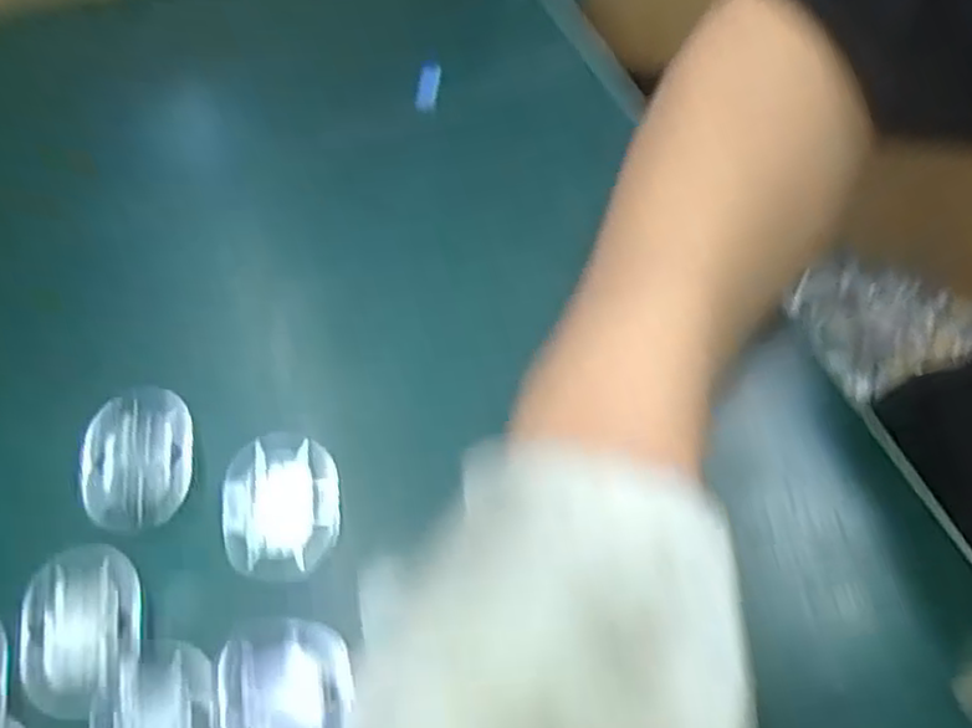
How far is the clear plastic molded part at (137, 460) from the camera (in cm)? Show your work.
Edges: (135, 388), (134, 533)
True size ≈ 5.1 cm
Size in the image = √((135 − 134)² + (533 − 388)²) = 145 px
Focal length ≈ 870 px
Depth = focal length × true size / size in the image = 870 × 5.1 / 145 = 30.6 cm
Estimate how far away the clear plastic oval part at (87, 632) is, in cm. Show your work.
Edges: (81, 545), (81, 721)
True size ≈ 5.6 cm
Size in the image = 721 − 545 = 176 px
Depth = focal length × true size / size in the image = 870 × 5.6 / 176 = 27.7 cm
